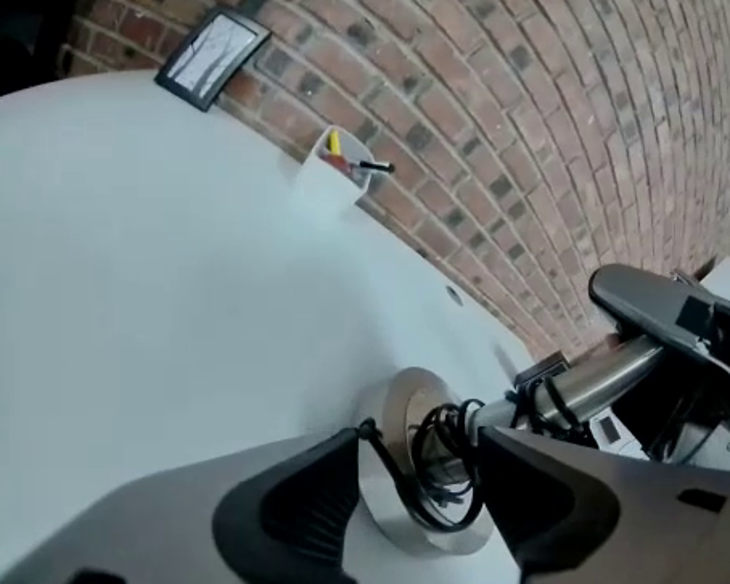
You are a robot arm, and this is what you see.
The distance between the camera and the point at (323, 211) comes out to 0.350 m.
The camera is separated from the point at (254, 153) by 0.332 m.
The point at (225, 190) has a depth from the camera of 0.249 m.
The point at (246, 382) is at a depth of 0.149 m.
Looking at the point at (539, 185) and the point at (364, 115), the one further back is the point at (539, 185).
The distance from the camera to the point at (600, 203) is 0.419 m.
